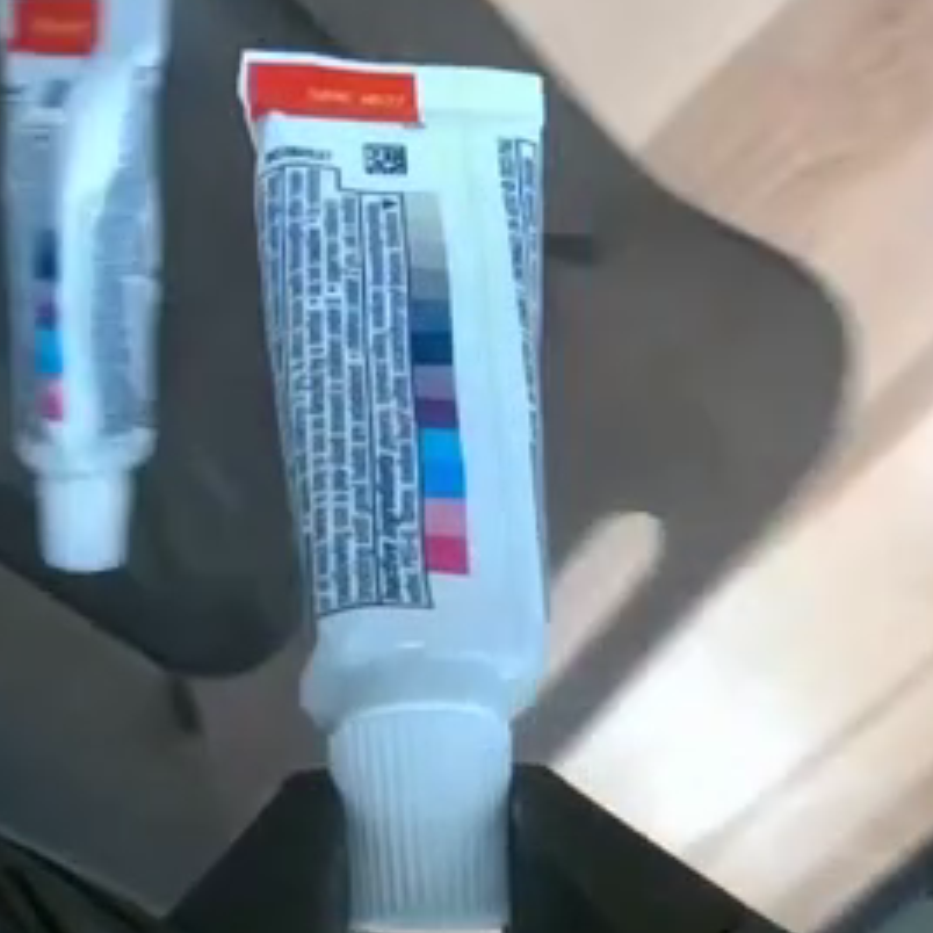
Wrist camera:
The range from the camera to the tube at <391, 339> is 12.7 centimetres.
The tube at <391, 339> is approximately 2.7 centimetres in width.
